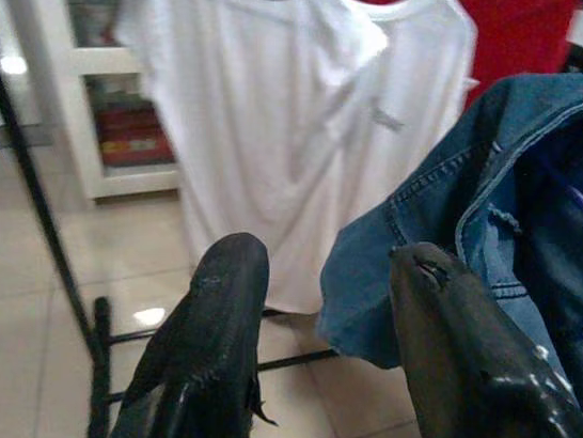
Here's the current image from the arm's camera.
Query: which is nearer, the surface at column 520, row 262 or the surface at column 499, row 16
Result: the surface at column 520, row 262
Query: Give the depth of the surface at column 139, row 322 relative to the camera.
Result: about 96.7 centimeters
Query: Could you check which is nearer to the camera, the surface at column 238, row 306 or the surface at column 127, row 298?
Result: the surface at column 238, row 306
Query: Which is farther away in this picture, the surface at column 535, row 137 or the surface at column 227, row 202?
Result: the surface at column 227, row 202
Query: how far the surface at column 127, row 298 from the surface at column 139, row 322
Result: about 8.0 centimeters
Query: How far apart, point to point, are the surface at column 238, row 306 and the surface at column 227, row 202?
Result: about 60.6 centimeters
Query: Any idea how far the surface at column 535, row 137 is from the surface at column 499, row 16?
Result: about 41.3 centimeters
